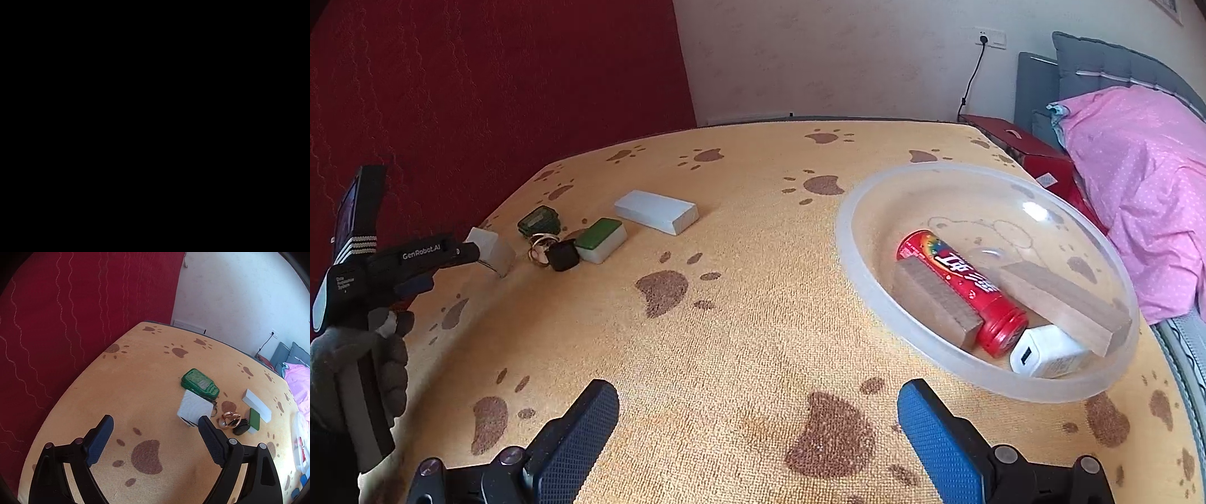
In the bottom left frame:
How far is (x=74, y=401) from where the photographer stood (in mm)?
152

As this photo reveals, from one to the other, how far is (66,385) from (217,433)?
0.761ft

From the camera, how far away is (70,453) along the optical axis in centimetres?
5.6

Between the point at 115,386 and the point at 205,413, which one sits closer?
the point at 205,413

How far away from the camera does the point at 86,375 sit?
0.190 metres

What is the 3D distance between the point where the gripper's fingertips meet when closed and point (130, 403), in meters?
0.050

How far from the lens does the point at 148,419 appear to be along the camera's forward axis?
0.506ft

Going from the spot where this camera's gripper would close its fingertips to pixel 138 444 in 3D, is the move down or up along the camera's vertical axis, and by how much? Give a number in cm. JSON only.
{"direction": "down", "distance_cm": 3.8}

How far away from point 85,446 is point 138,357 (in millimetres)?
207

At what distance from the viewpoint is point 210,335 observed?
130.5 centimetres

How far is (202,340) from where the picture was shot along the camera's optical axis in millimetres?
354

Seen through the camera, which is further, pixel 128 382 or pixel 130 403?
pixel 128 382

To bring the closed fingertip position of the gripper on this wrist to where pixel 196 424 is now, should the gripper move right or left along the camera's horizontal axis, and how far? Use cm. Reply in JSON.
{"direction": "right", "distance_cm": 4.3}

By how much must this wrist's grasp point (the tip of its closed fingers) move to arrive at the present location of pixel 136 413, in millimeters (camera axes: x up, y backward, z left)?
(-5, -28, 25)

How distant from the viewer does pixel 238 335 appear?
114.6cm

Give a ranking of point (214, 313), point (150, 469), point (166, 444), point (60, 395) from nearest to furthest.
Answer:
point (150, 469) < point (166, 444) < point (60, 395) < point (214, 313)

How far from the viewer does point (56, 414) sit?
0.428 feet

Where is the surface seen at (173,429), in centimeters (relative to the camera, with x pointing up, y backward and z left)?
(-6.0, -14.9, -2.4)

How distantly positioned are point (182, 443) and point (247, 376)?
272 mm

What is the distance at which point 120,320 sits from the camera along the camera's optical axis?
286 millimetres

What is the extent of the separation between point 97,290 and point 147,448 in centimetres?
28.3

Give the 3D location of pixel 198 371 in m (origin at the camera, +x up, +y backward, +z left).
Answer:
(0.022, -0.207, -0.078)

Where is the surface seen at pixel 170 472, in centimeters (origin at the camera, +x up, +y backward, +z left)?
(-10.2, -10.9, -1.7)

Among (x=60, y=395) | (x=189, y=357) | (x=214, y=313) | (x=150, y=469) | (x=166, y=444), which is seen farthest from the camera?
(x=214, y=313)

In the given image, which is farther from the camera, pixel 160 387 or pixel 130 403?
pixel 160 387

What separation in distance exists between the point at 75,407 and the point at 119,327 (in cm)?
24.5

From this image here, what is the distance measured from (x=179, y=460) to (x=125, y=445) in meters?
0.067
